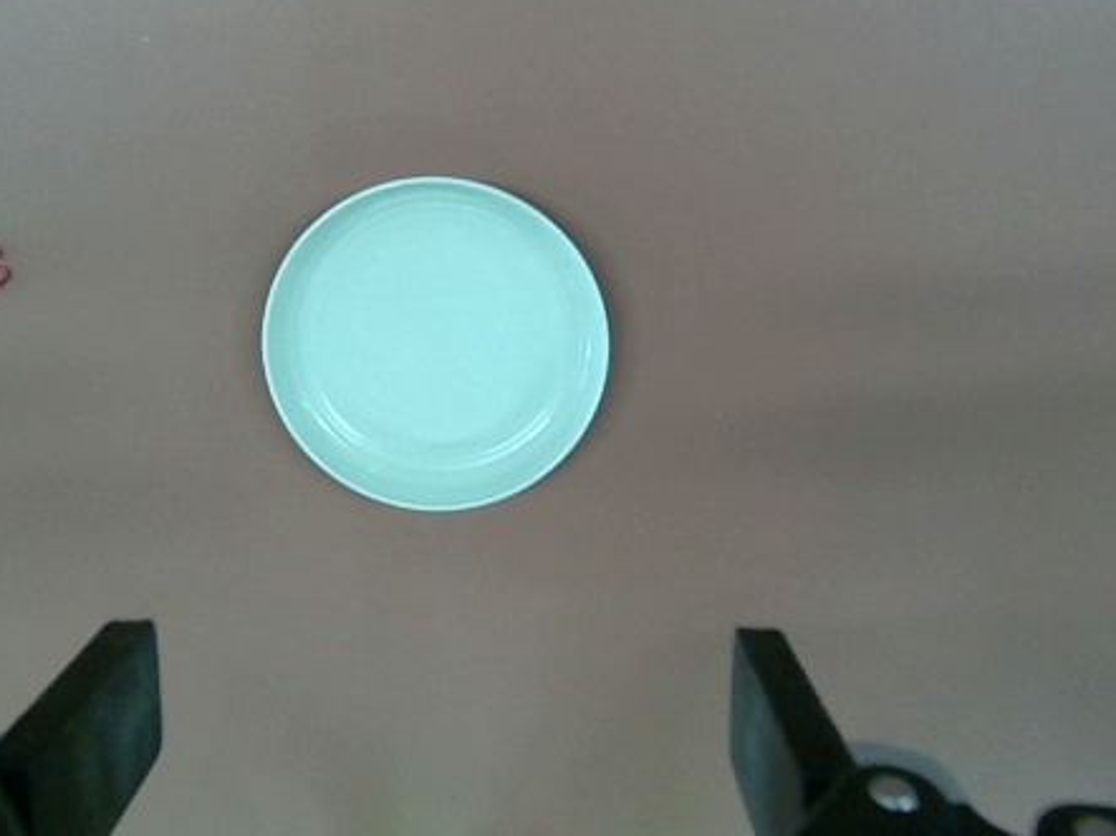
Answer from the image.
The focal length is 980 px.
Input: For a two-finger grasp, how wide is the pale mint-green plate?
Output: Just about 19.8 centimeters.
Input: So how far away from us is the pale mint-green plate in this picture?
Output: Close to 57.8 centimeters.
